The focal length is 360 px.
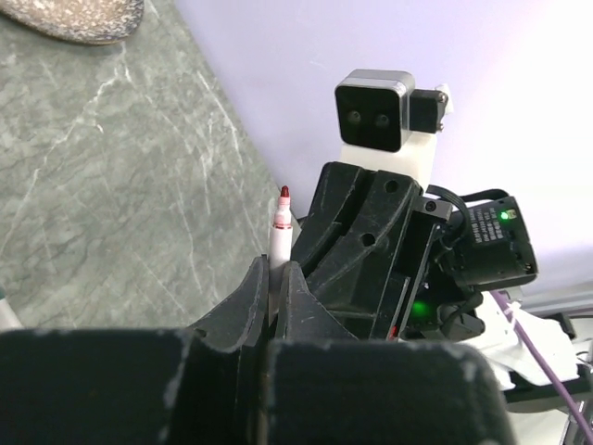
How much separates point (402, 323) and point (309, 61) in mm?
485

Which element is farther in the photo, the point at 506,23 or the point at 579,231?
the point at 579,231

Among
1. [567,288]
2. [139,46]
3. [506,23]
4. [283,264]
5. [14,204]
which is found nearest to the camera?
[283,264]

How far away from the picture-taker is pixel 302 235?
0.189 metres

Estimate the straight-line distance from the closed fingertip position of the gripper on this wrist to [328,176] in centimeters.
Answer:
7.8

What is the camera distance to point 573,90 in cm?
49.2

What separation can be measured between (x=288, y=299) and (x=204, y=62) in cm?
54.6

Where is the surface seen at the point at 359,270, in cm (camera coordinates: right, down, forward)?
(3.3, 2.3, 18.3)

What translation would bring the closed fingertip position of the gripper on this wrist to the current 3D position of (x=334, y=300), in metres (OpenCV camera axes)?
(0.025, 0.019, 0.026)

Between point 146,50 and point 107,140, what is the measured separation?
6.33 inches

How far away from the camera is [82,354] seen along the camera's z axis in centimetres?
3.4

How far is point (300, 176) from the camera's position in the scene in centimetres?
67.1

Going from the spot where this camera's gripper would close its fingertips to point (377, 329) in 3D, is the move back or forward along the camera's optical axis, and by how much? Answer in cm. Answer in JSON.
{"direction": "forward", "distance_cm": 3.9}

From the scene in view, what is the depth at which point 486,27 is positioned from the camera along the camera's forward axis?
1.586 ft

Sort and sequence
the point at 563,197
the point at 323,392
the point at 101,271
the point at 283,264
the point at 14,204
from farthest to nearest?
the point at 563,197
the point at 101,271
the point at 14,204
the point at 283,264
the point at 323,392

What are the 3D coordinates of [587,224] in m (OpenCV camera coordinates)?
(0.469, 0.000, 0.575)

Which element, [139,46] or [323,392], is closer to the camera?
[323,392]

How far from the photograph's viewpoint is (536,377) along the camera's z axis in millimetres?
391

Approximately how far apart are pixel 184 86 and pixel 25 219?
291 millimetres

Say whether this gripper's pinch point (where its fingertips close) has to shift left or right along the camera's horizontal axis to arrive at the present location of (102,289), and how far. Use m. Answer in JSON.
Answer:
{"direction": "left", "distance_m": 0.162}

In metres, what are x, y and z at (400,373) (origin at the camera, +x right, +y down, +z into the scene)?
(0.010, 0.014, 0.033)

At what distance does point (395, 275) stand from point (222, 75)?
0.536 meters

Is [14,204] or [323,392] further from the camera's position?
[14,204]

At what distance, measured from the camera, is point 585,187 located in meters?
0.549

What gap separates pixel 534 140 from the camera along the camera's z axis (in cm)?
53.5

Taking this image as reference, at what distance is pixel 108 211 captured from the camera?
34.1 cm

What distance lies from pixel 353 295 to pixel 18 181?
275 millimetres
